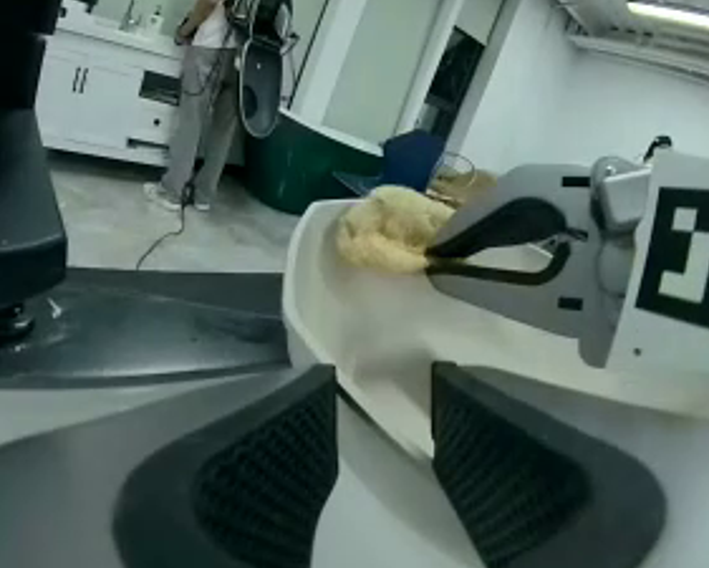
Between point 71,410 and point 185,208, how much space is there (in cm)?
201.6

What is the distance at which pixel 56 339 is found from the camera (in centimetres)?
19.2

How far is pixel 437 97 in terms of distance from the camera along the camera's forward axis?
3.453 metres

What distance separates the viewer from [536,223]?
204 mm

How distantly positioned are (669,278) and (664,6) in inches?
143.50

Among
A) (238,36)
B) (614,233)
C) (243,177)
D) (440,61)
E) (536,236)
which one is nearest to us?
(614,233)

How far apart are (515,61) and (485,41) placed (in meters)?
0.411

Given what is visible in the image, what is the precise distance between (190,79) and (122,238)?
2.689 ft

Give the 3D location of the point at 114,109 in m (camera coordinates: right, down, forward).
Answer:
(-1.259, -0.824, 1.647)

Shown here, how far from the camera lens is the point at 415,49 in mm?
2861

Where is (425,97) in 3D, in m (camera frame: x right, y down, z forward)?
(0.694, -1.821, 3.373)

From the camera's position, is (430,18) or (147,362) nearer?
(147,362)

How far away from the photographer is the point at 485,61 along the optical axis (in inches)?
129.13

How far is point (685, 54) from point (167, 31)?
4713 mm

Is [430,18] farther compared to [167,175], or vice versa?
[430,18]

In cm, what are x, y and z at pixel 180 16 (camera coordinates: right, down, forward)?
(-117.8, -165.1, 194.1)

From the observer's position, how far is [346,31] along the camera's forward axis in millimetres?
2368

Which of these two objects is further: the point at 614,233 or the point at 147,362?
the point at 147,362

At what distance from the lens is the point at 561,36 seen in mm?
3391

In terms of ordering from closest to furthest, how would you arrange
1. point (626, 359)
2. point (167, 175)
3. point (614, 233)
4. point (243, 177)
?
point (626, 359) → point (614, 233) → point (167, 175) → point (243, 177)

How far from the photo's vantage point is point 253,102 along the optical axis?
64.19 inches

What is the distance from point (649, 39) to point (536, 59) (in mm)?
1377

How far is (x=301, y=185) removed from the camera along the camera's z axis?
2.314m
